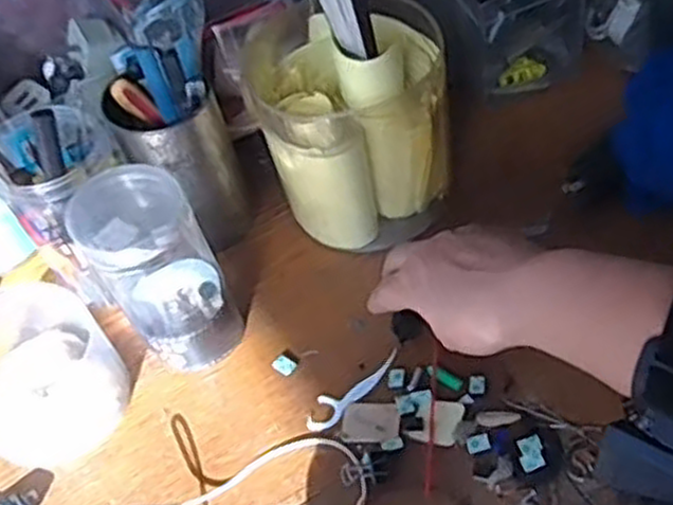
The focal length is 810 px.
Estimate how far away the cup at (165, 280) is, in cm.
49.8
